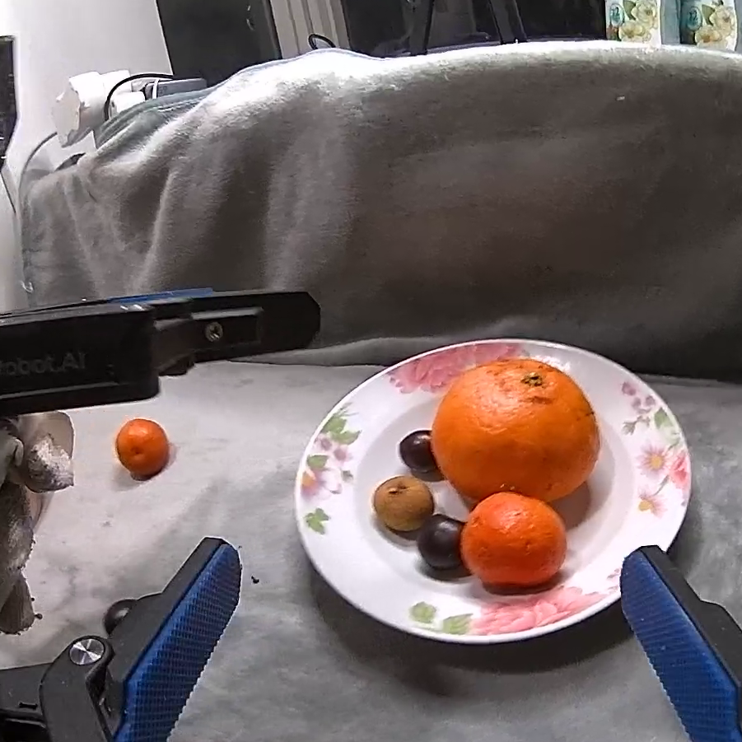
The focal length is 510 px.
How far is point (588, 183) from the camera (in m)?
0.236
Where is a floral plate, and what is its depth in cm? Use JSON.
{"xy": [631, 503], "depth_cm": 20.4}
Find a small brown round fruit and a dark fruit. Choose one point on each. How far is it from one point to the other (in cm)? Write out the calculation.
Small brown round fruit: at (403, 503), depth ≈ 21.9 cm
Dark fruit: at (439, 536), depth ≈ 20.6 cm
Gap across the image ≈ 1.9 cm
Depth gap = 21.9 - 20.6 = 1.3 cm
Total distance = sqrt(gap across the image^2 + depth gap^2) = sqrt(1.9^2 + 1.3^2) = 2.3 cm
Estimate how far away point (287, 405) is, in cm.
32.6
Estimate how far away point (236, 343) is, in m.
0.130
